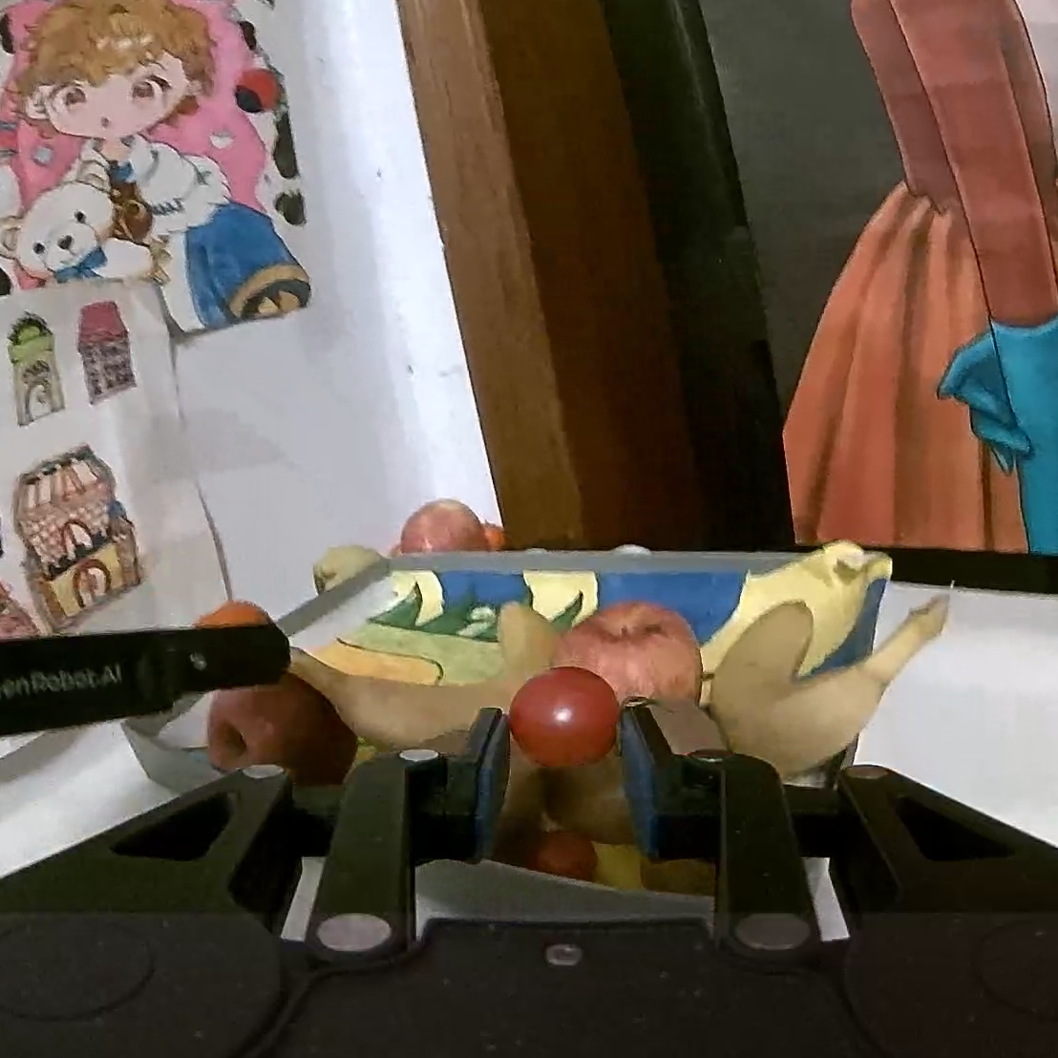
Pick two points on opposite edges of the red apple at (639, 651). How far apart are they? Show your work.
True size: about 6.2 cm
Edge pixels: (554, 647), (700, 654)
Size in the image = sqrt((700 - 554)^2 + (654 - 647)^2) = 146 px
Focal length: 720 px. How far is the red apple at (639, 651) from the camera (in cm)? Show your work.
Distance = focal length * true size / size in the image = 720 * 6.2 / 146 = 30.6 cm
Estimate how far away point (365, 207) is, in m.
0.54
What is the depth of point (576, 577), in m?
0.46
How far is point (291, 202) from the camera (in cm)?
48.0
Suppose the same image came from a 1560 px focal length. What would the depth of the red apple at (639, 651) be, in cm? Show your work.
Distance = focal length * true size / size in the image = 1560 * 6.2 / 146 = 66.2 cm
